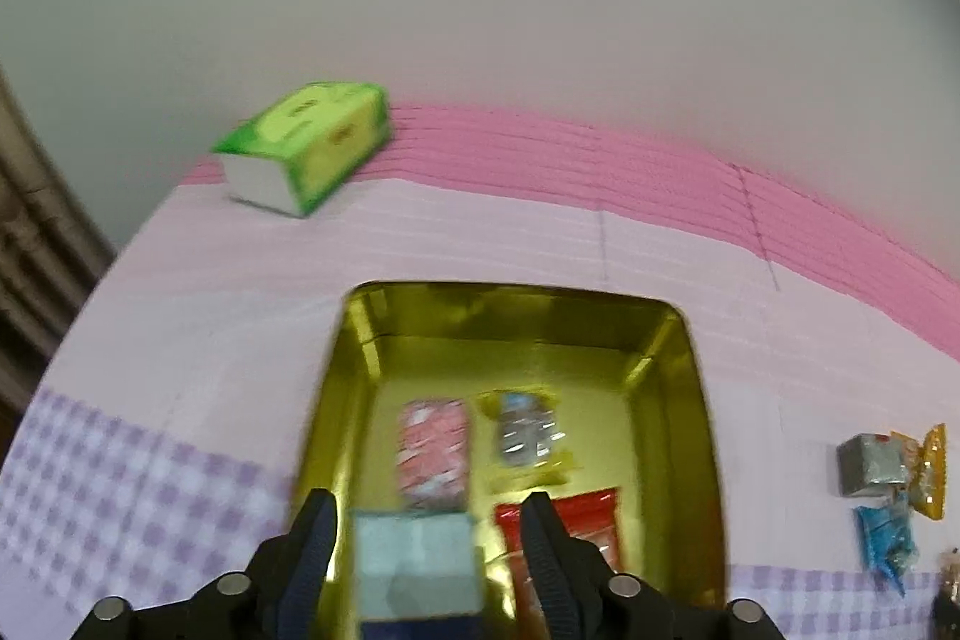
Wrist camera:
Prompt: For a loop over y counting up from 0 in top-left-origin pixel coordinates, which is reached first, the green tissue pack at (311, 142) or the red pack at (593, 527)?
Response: the green tissue pack

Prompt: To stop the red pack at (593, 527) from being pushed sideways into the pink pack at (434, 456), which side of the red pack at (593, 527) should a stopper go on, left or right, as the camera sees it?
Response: left

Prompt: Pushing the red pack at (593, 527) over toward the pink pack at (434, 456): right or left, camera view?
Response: left

